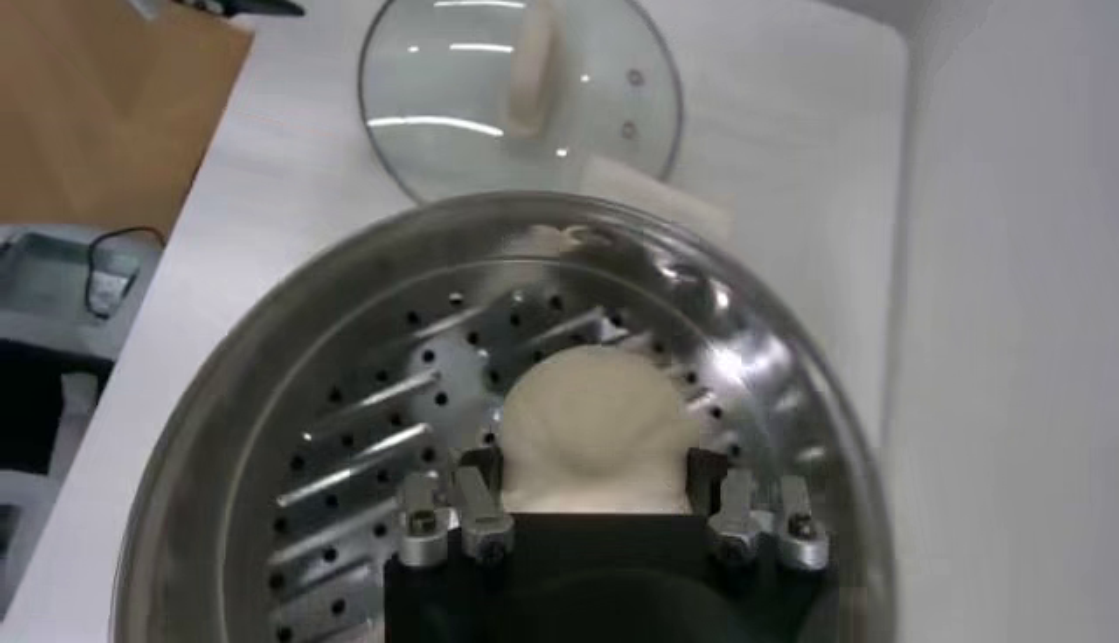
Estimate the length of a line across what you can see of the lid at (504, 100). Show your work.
Real size: about 27.3 cm
Edge pixels: (361, 100), (681, 100)
Apparent size = 681 - 361 = 320 px
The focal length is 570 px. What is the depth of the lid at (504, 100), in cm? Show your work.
Depth = focal length * real size / apparent size = 570 * 27.3 / 320 = 48.6 cm
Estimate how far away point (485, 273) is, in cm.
29.7
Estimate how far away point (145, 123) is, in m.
1.034
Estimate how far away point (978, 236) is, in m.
0.449
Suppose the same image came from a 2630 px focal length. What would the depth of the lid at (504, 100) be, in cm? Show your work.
Depth = focal length * real size / apparent size = 2630 * 27.3 / 320 = 224.4 cm
